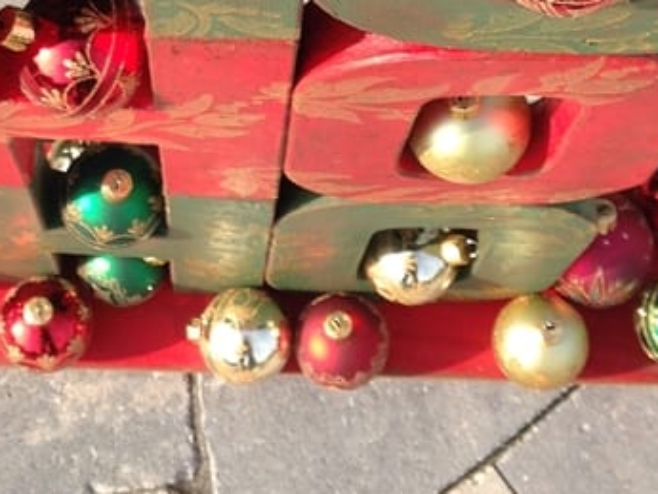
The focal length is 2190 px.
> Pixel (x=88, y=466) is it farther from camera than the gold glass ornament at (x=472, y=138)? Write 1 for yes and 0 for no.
1
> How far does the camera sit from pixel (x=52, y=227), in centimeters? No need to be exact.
105 centimeters
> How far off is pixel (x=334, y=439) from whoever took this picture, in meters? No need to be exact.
1.18 meters
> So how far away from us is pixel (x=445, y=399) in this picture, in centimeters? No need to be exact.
120 centimeters
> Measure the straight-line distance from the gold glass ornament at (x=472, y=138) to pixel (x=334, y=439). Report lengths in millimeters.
320 millimeters
